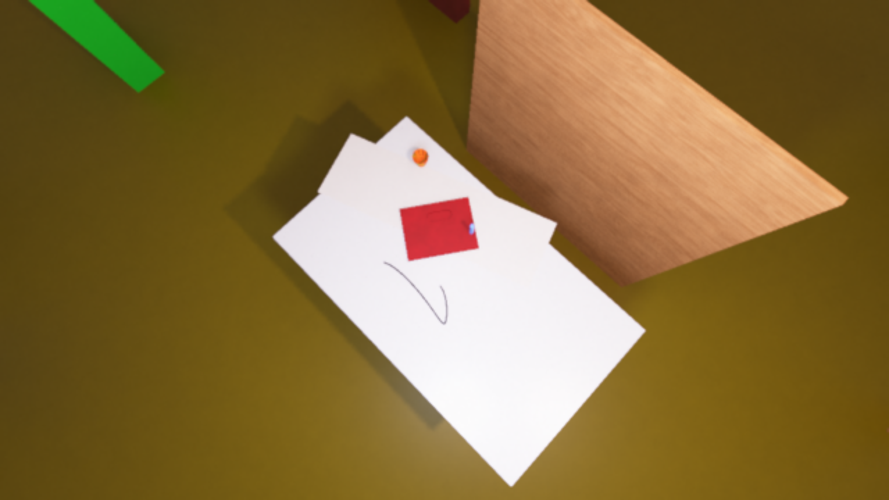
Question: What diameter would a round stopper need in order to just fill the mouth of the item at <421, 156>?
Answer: 4.7 centimetres

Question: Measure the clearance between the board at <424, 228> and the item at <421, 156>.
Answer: 11.5 centimetres

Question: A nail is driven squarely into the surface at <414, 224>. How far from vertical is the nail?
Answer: 0°

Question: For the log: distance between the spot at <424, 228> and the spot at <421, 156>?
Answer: 22.7 centimetres

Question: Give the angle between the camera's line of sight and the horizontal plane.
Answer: 76°

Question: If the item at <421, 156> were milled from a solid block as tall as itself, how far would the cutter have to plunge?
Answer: 3.4 centimetres

